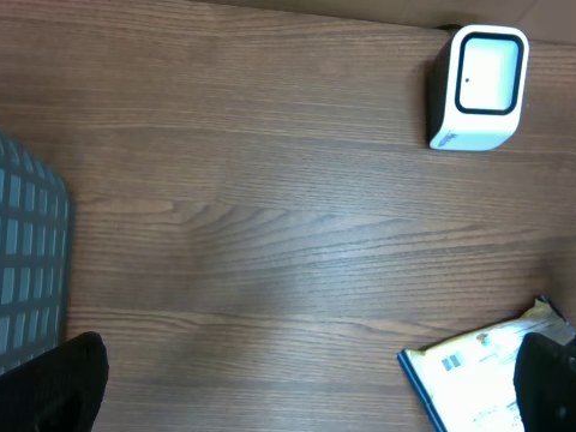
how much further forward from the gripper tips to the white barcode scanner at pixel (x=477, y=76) Approx. 15 in.
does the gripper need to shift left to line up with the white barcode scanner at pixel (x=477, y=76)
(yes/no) no
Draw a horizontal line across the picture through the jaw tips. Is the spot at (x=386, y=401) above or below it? Below.
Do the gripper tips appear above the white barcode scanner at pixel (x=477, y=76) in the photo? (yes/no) No.
